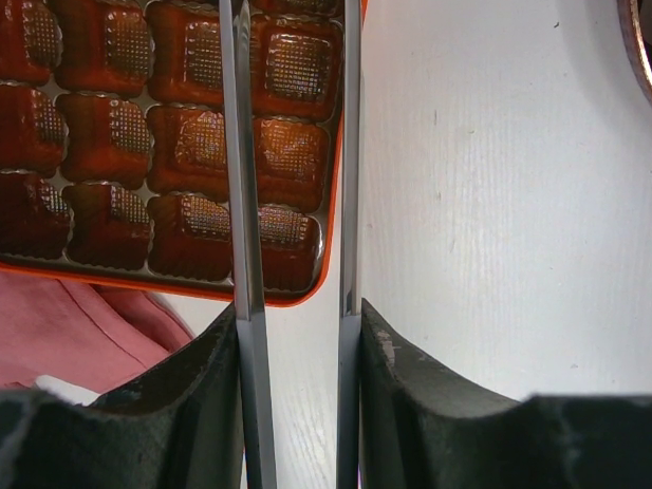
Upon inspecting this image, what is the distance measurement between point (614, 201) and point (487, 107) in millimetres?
95

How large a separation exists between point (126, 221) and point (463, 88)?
0.640ft

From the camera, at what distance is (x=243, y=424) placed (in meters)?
0.115

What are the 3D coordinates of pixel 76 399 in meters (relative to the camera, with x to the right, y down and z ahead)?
(-0.183, 0.114, 0.325)

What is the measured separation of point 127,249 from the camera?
236mm

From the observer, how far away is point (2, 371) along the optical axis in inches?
10.76

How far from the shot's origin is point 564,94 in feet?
0.808

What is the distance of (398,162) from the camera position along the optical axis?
26.0 centimetres

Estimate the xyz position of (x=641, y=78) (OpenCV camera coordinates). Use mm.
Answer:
(154, -81, 228)

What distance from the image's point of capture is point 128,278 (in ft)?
0.747

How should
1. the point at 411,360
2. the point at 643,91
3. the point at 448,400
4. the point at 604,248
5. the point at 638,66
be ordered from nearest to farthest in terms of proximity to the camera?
1. the point at 448,400
2. the point at 411,360
3. the point at 638,66
4. the point at 643,91
5. the point at 604,248

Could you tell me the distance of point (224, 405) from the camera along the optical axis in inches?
3.60

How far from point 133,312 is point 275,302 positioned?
0.112 metres

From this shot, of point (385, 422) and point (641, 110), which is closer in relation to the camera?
point (385, 422)

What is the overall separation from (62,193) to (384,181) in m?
0.169

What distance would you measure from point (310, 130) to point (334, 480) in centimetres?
26.6

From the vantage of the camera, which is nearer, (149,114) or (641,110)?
(149,114)

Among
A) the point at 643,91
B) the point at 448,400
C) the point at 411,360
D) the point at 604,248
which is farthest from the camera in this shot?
the point at 604,248

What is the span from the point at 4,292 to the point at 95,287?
0.048 metres

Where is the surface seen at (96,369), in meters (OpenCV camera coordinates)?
(-0.144, 0.078, 0.279)

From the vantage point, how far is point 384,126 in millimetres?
253

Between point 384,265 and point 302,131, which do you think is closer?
point 302,131

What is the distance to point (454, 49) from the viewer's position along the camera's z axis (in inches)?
9.39
